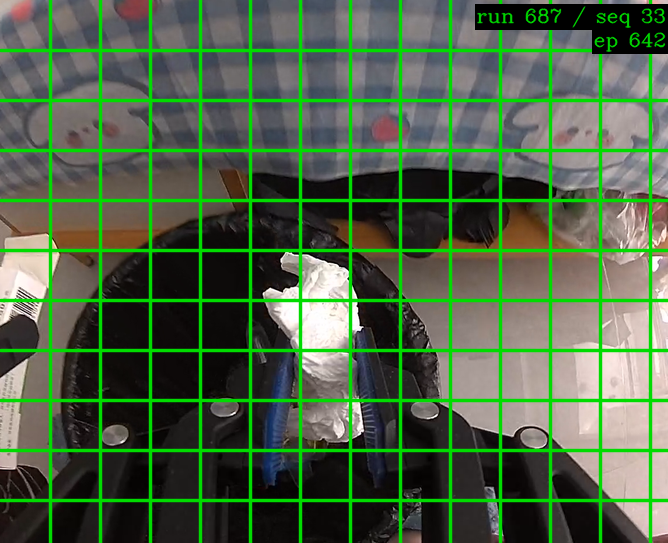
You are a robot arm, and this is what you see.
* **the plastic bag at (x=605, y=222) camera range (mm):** 293
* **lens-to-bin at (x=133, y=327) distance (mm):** 278
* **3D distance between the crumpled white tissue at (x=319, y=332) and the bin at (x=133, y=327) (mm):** 234
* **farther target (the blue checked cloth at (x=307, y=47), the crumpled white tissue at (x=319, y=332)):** blue checked cloth
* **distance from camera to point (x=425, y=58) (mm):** 150
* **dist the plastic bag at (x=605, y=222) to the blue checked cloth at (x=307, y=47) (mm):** 336
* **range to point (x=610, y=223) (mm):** 290
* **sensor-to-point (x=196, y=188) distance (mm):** 306
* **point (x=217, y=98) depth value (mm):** 173
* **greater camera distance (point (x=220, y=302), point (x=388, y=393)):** point (x=220, y=302)
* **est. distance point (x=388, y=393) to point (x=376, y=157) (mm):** 169
